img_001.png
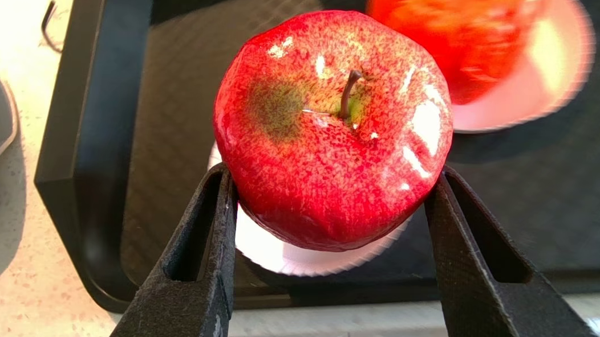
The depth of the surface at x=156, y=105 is 22.9 cm.
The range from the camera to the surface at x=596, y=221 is 15.7 cm.
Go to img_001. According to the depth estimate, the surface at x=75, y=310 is 19.0 cm from the camera.
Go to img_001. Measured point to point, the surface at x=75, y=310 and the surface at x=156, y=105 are 12.5 cm apart.
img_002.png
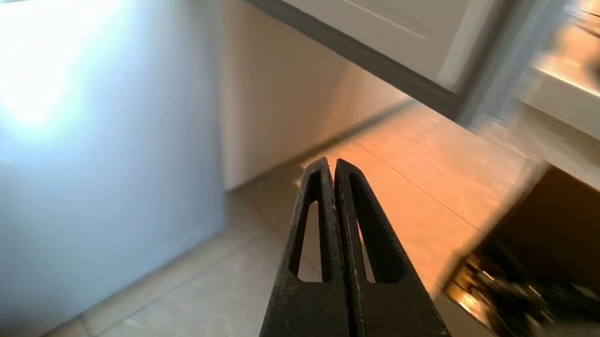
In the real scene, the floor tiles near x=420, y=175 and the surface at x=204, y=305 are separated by 98.8 cm, point to point.
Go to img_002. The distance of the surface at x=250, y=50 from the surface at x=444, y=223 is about 93.7 cm.
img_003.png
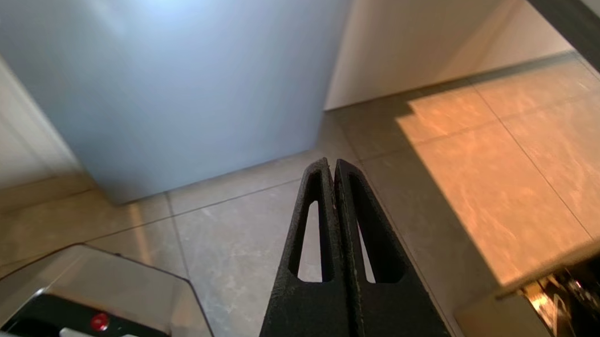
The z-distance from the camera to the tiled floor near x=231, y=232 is 103.5 cm.
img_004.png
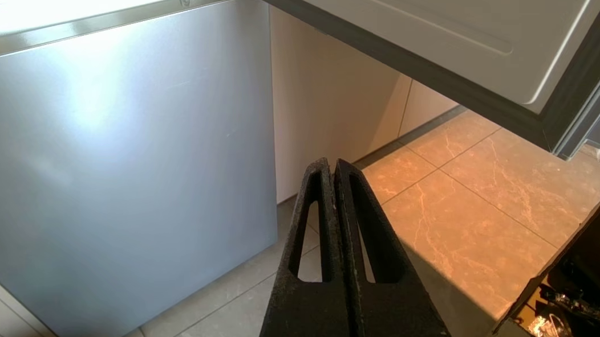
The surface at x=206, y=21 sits 63.5 cm from the camera.
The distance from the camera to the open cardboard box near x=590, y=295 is 102.1 cm.
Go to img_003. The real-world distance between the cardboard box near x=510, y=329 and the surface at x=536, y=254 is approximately 44.3 cm.
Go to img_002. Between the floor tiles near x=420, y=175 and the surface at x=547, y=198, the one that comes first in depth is the surface at x=547, y=198.
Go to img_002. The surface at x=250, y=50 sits 90.3 cm from the camera.
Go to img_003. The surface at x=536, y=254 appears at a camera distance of 109.5 cm.
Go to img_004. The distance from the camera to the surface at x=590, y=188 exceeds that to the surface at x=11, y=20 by 88.6 cm.
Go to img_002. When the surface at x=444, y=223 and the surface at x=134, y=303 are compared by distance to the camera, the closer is the surface at x=134, y=303.
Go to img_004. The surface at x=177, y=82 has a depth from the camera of 66.3 cm.
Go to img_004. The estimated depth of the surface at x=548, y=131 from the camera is 32.1 cm.
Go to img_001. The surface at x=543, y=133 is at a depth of 17.2 cm.
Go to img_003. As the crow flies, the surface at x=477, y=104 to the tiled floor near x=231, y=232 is 102.9 cm.
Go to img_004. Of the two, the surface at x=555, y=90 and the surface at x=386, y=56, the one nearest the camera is the surface at x=555, y=90.
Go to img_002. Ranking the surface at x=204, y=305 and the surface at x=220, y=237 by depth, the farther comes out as the surface at x=220, y=237.
